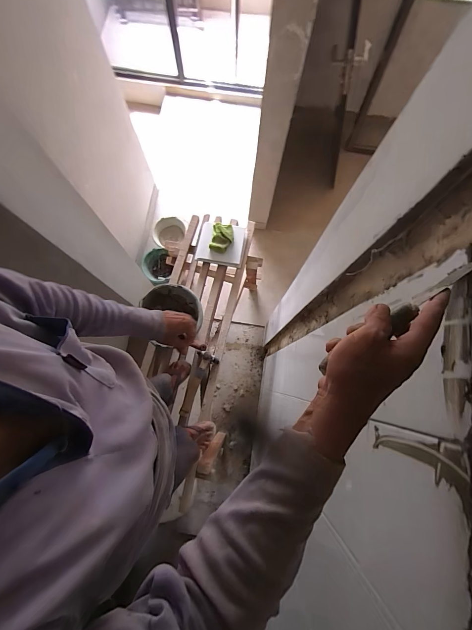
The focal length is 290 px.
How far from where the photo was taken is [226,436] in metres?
1.955

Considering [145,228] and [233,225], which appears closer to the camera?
[233,225]

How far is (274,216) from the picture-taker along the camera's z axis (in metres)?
2.249

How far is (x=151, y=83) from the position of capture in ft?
7.292

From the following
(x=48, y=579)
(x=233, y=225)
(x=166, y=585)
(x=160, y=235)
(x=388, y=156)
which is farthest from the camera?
(x=160, y=235)

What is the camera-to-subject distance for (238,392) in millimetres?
2053

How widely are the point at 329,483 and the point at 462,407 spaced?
0.153 m

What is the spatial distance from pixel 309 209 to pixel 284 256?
0.388 m

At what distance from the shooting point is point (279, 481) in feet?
0.807

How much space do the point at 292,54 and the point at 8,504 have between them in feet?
4.648

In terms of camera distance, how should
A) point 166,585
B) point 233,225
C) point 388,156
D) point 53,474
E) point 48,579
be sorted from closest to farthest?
1. point 48,579
2. point 53,474
3. point 166,585
4. point 388,156
5. point 233,225

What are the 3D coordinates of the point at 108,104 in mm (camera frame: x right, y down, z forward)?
(-573, -939, 1290)

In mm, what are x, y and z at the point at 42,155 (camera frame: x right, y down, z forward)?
(-432, -356, 646)

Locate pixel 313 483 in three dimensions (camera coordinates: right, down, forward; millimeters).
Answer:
(61, 134, 234)

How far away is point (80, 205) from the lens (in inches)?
31.64

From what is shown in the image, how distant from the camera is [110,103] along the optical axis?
1296mm

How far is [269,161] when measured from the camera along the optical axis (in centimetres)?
157.4

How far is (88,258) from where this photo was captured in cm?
88.3

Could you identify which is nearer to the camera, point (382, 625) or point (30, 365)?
point (30, 365)

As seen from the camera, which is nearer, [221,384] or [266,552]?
[266,552]

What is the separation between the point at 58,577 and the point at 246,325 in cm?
192.4

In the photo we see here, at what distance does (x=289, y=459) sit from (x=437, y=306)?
0.189 m

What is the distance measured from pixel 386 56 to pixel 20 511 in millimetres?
2871
